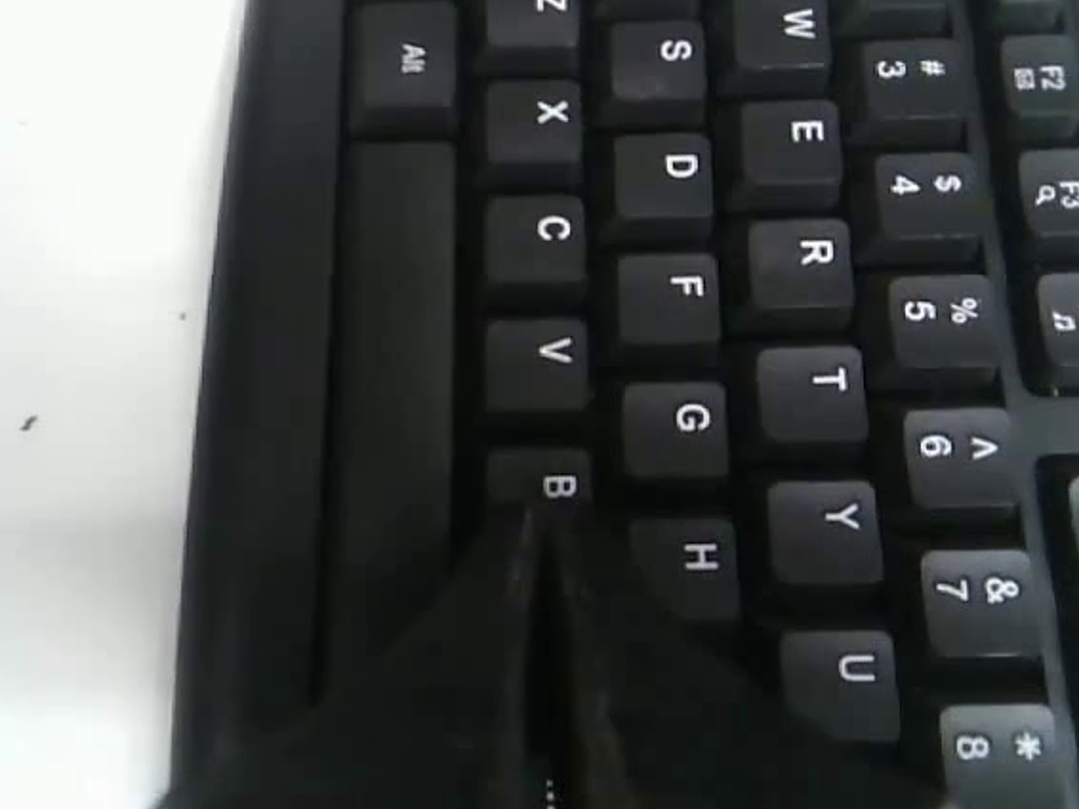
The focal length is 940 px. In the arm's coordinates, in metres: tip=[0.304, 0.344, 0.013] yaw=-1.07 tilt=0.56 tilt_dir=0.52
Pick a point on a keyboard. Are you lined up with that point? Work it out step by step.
Keyboard: at (727, 245)
Going straight down, the gripper lands at: (544, 620)
Error right in the picture ≈ 0.026 m
Error up in the picture ≈ 0.053 m
Picture right, in the arm's axes = (cos(yaw), sin(yaw)) = (cos(-1.07), sin(-1.07)) = (0.480, -0.877)
Picture up, in the arm's axes = (-sin(yaw), cos(yaw)) = (0.877, 0.480)
Move = error right × picture right + error up × picture up = 0.026 × (0.480, -0.877) + 0.053 × (0.877, 0.480) = (0.059, 0.003) m
Target = tip + move = (0.304, 0.344) + (0.059, 0.003) = (0.363, 0.347) m
Distance to move = √(0.059² + 0.003²) = 0.059 m
Lined up (within 0.02 m)? 0.059 ≥ 0.02, so no
